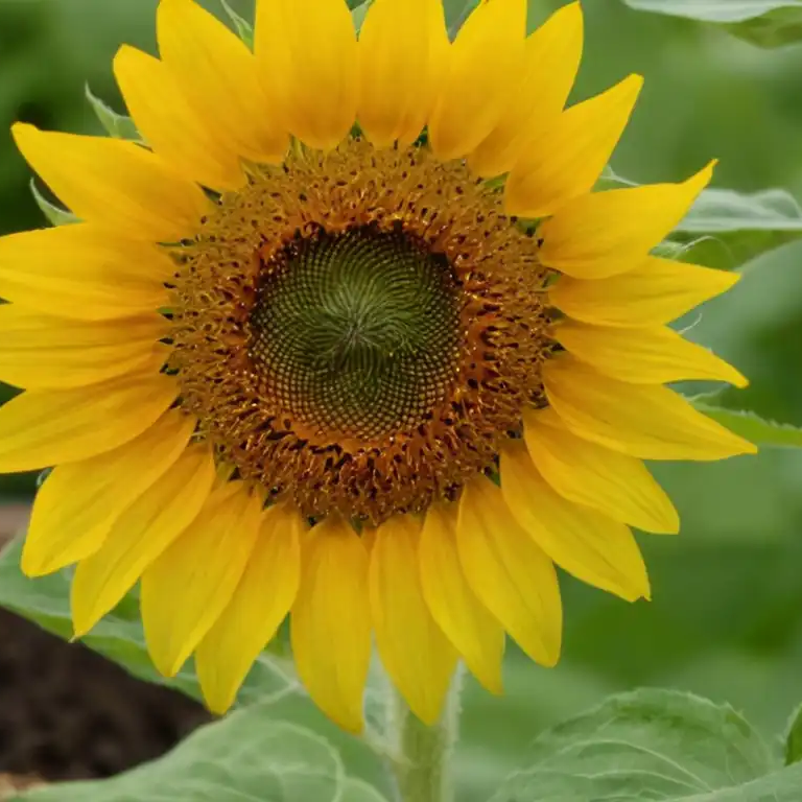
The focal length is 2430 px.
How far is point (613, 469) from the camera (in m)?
0.558
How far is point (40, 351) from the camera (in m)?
0.557
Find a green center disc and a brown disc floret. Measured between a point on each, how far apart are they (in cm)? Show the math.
Green center disc: at (356, 332), depth ≈ 58.0 cm
Brown disc floret: at (359, 329), depth ≈ 58.0 cm
Gap in the image plane ≈ 0.1 cm
Depth gap = 58.0 - 58.0 = 0.0 cm
Total distance = √(gap in the image plane² + depth gap²) = √(0.1² + 0.0²) = 0.1 cm
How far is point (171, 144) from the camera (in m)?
0.550
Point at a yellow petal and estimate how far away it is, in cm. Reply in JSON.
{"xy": [52, 347], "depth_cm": 55.9}
